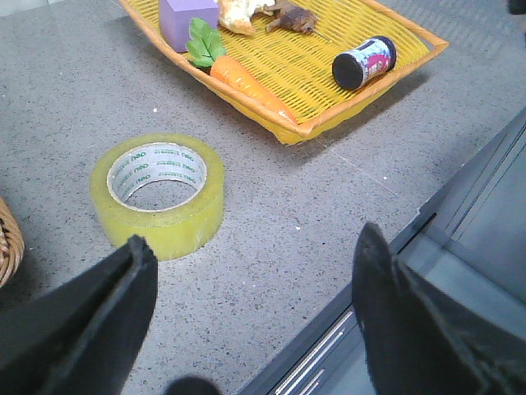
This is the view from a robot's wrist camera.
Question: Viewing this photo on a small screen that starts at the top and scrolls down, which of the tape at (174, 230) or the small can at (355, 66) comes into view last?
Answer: the tape

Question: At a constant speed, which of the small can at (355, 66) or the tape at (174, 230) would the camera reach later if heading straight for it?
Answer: the small can

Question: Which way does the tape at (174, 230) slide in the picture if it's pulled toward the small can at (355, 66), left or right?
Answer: right

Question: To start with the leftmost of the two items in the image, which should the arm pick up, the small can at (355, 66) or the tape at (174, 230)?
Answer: the tape

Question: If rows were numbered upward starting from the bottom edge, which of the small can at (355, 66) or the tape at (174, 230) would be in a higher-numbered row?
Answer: the small can

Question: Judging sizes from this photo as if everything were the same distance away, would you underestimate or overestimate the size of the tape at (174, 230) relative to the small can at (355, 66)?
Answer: overestimate

